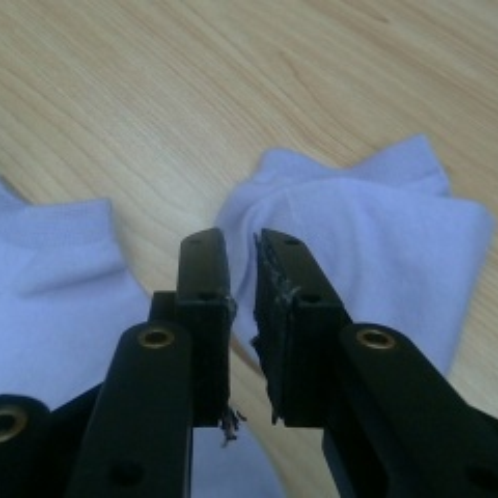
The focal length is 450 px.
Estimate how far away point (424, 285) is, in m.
0.164
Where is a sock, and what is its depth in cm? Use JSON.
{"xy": [397, 239], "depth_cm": 16.9}
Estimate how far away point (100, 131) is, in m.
0.200
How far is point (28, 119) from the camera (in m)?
0.202
